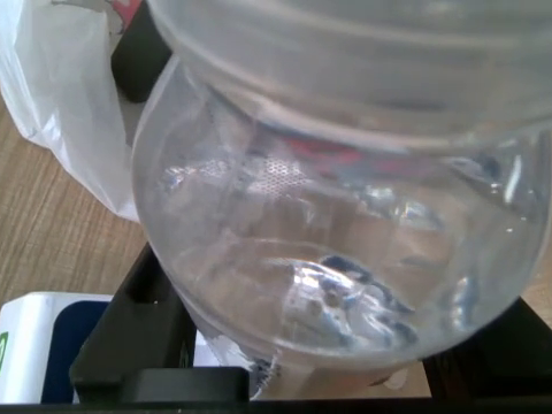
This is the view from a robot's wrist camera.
| extra camera distance the point at <37, 250> compared to the white scanner near <31, 344> (m) | 0.058 |
| the point at <35, 36> camera range (m) | 0.166 |
| measured depth of the shopping bag near <40, 98> (m) | 0.172 |
| the point at <78, 46> camera distance (m) | 0.240 |
| the point at <98, 253> depth (from camera) (m) | 0.244 |
